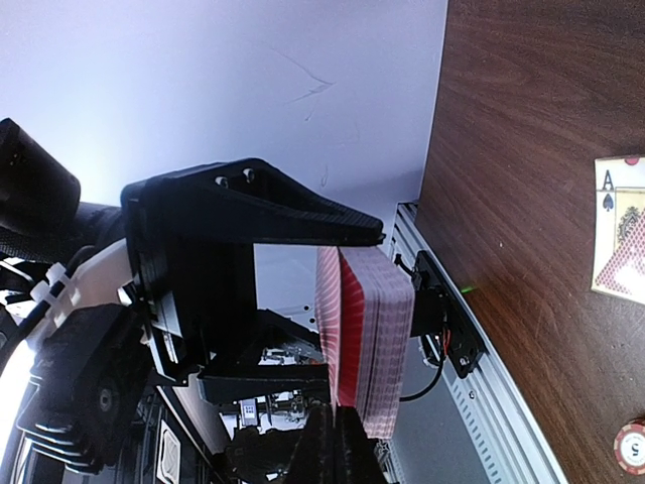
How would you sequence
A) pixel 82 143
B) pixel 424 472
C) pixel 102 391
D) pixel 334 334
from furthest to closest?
1. pixel 424 472
2. pixel 82 143
3. pixel 334 334
4. pixel 102 391

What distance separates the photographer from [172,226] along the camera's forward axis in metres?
0.119

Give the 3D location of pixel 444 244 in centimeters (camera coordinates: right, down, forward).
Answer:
(16.2, 0.7, 45.4)

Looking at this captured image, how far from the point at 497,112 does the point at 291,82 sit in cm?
28.5

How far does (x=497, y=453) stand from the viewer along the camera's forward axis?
309 millimetres

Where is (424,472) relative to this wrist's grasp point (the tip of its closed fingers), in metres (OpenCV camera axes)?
(0.173, 0.363, 0.406)

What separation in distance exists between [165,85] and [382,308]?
0.480m

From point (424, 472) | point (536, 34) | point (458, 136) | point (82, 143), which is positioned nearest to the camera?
point (536, 34)

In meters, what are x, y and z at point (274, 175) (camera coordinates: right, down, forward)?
(-0.024, -0.029, 0.154)

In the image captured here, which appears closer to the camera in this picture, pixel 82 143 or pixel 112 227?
pixel 112 227

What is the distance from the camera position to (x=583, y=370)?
8.32 inches

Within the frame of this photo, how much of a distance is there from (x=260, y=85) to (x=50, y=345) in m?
0.451

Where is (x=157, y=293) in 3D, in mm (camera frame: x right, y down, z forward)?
(-71, 23, 130)

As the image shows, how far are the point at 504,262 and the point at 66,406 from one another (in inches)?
14.34

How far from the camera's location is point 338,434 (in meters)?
0.077

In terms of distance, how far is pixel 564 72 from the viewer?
0.210m

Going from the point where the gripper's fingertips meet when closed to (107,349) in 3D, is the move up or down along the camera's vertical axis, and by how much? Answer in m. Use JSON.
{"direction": "up", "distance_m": 0.021}

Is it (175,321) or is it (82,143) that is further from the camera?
(82,143)

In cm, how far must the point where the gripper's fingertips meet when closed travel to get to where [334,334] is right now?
3.4

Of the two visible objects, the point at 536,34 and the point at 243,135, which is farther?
the point at 243,135

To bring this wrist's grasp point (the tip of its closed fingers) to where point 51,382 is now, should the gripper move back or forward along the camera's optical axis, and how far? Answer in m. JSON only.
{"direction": "back", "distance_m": 0.030}

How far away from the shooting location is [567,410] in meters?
0.221

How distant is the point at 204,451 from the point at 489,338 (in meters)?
5.430

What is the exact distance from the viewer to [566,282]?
237 millimetres

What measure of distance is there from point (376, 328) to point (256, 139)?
459 mm

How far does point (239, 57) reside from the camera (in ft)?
1.378

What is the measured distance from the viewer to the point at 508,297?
0.319 meters
